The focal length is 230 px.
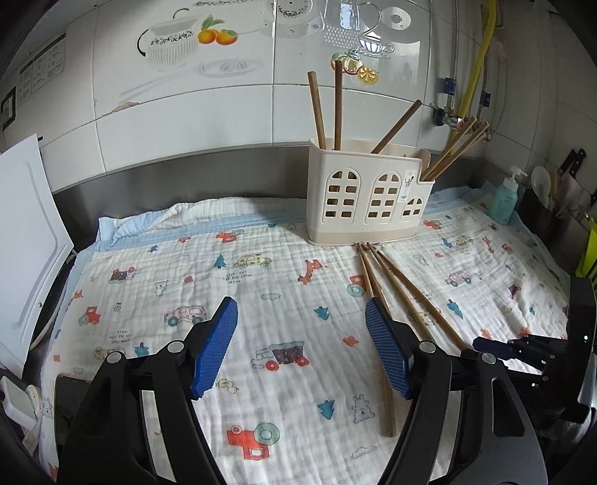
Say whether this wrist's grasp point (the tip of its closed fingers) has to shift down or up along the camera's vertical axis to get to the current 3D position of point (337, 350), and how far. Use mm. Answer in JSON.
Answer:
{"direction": "down", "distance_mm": 74}

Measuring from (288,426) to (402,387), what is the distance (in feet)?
0.45

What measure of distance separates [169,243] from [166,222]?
2.08 inches

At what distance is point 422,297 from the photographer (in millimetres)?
256

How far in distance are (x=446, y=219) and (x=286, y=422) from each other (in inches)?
18.62

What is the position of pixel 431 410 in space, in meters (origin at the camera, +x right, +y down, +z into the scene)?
(0.037, 0.048, 0.044)

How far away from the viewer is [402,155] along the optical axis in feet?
1.06

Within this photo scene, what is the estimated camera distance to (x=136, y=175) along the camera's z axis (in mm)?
311

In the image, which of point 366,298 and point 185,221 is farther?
point 185,221

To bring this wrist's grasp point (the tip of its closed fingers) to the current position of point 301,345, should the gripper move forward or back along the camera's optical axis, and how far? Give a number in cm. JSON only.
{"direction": "forward", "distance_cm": 8.1}

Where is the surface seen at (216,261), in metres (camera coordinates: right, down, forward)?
(-0.115, 0.028, 0.299)

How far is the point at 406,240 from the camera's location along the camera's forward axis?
359 mm

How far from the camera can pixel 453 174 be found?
0.50 meters

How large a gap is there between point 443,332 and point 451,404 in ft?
0.30

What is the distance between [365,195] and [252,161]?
19.6 centimetres

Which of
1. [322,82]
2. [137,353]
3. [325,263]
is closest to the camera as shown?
[137,353]

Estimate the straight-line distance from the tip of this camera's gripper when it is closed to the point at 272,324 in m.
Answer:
0.12

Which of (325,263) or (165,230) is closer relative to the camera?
(325,263)

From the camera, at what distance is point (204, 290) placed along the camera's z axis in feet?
0.85

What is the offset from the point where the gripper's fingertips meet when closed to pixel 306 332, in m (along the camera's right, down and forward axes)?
(0.005, 0.059, 0.093)

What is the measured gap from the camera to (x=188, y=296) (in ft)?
0.81

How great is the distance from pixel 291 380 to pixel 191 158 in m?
0.34

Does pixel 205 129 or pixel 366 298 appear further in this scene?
pixel 205 129

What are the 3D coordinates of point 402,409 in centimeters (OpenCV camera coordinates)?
(9.3, 15.5, 15.4)

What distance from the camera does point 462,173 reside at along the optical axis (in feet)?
1.68

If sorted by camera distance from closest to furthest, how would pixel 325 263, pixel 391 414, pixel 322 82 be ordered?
1. pixel 391 414
2. pixel 325 263
3. pixel 322 82

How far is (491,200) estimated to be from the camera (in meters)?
0.49
